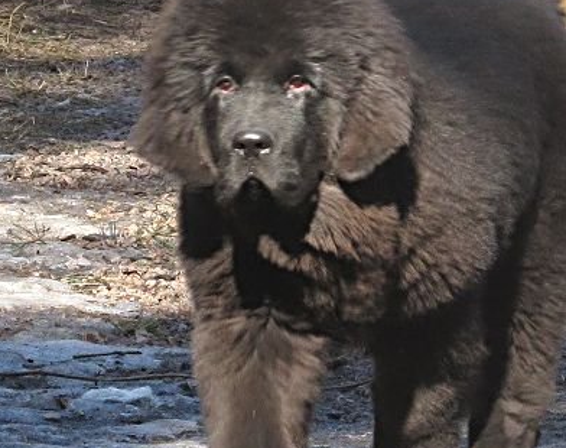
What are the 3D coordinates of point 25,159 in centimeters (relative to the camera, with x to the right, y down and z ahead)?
(-147, -37, 1056)

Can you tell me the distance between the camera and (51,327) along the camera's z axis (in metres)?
7.55

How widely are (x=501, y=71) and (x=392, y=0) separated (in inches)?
18.0

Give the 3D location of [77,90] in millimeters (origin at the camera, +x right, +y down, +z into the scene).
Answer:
(-1387, -901, 12474)

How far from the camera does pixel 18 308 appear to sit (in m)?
7.78

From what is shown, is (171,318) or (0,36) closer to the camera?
(171,318)

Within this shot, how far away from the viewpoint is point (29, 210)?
9428 millimetres

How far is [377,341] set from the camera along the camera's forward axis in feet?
16.4

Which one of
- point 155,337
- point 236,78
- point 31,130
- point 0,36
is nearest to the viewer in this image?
point 236,78

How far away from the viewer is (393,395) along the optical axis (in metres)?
5.03

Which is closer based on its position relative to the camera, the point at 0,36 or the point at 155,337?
the point at 155,337

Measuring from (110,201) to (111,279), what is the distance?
4.95ft

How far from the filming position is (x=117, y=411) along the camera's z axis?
6.58m

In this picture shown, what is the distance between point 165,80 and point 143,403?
7.29 feet

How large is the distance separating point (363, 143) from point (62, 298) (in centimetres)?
363

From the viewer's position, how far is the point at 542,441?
243 inches

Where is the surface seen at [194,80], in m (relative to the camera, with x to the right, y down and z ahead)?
(-0.22, -0.36, 4.65)

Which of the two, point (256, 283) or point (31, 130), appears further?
point (31, 130)

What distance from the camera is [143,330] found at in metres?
7.65

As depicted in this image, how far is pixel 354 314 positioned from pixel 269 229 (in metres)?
0.34

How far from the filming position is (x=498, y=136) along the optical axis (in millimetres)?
5108

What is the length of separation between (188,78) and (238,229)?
1.32 feet

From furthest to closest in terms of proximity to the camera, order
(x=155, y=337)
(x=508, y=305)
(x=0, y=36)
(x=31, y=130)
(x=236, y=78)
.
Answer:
(x=0, y=36) → (x=31, y=130) → (x=155, y=337) → (x=508, y=305) → (x=236, y=78)
